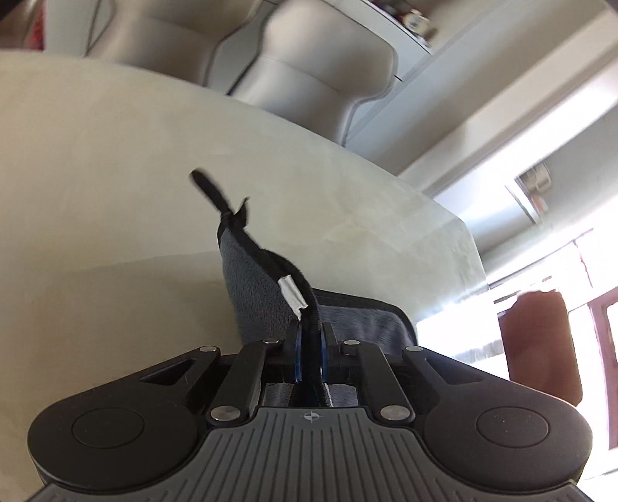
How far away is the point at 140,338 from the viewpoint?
15.9 centimetres

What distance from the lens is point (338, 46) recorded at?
28.80 inches

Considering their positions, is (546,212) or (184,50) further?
(546,212)

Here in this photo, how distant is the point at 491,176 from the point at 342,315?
48.52 inches

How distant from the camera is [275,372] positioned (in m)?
0.090

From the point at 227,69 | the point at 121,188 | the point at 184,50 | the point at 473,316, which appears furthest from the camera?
the point at 227,69

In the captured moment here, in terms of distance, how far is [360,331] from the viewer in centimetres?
25.8

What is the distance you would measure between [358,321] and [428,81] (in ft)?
3.817

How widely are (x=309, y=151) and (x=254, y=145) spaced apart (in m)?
0.084

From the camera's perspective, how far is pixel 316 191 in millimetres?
331

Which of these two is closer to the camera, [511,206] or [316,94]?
[316,94]

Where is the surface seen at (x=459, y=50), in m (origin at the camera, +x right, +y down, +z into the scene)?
(0.629, -0.842, 0.837)

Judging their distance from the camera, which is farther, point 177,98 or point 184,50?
point 184,50

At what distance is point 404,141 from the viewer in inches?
49.38

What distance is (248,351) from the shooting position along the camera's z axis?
90 millimetres

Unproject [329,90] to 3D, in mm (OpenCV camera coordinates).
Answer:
(69, -551, 858)

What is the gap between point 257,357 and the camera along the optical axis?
86 millimetres

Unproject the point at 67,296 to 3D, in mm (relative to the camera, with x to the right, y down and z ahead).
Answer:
(-162, 30, 138)

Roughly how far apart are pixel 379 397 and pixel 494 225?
201.7 centimetres

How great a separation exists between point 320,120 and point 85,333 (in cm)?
94.4

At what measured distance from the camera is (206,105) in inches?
11.53

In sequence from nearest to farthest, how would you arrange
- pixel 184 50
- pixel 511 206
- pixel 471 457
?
1. pixel 471 457
2. pixel 184 50
3. pixel 511 206

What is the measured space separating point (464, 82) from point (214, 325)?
1.343 meters
